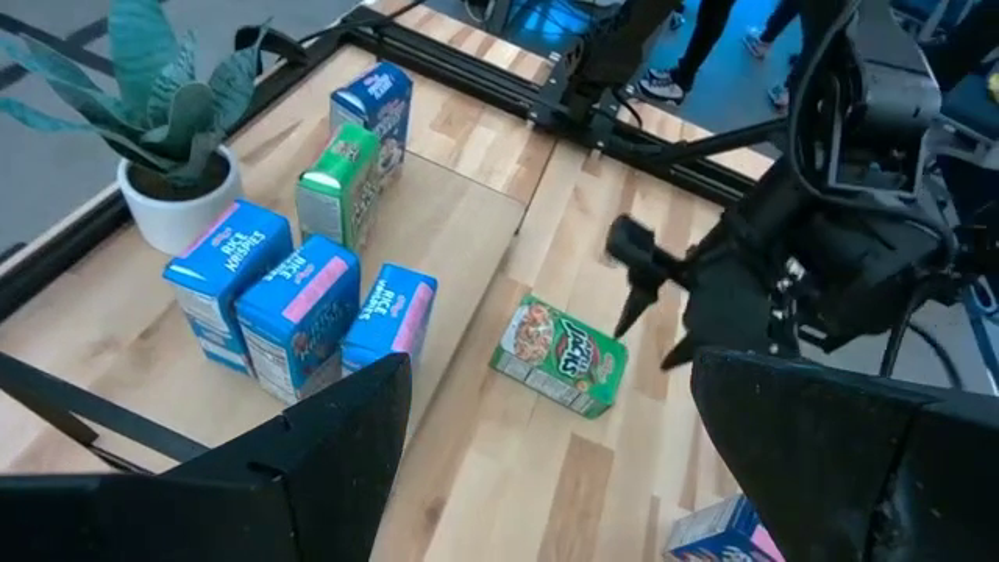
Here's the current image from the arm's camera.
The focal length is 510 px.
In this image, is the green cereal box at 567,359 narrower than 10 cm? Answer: yes
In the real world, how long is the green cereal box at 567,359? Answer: 12 cm
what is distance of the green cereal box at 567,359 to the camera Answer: 49 cm
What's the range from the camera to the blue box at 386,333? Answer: 32 cm
